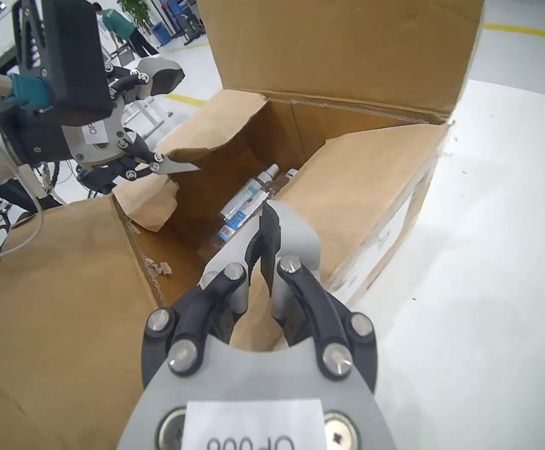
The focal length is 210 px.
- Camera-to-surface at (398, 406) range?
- 17.9 centimeters
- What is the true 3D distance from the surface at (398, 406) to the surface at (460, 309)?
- 11.6 centimeters
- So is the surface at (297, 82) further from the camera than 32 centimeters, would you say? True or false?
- False
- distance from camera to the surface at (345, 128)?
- 20.9 centimeters
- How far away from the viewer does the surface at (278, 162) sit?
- 34.4 centimeters
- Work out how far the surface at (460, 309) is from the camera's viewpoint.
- 19.5 centimeters
